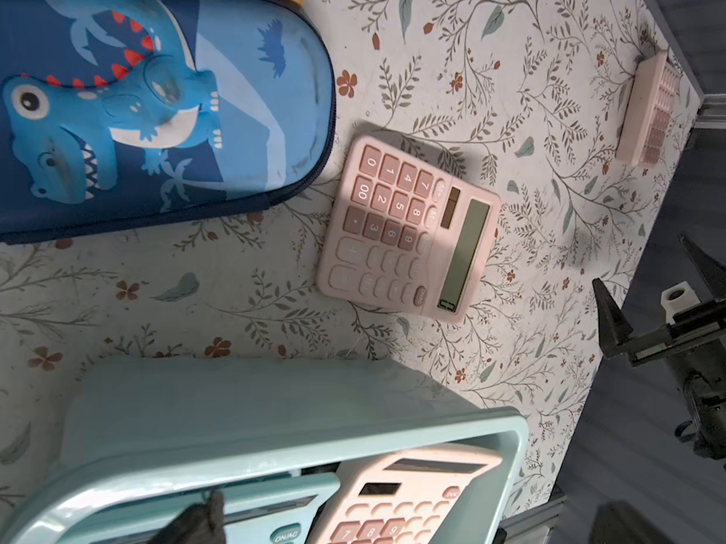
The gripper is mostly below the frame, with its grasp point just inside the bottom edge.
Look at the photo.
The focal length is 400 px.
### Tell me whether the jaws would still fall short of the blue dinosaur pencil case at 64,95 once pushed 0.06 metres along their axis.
Yes.

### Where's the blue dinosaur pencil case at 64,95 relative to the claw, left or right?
Left.

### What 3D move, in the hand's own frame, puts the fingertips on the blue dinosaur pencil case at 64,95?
14.6 centimetres to the left / 8.4 centimetres up / 12.8 centimetres forward.

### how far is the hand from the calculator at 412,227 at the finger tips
25.6 centimetres.

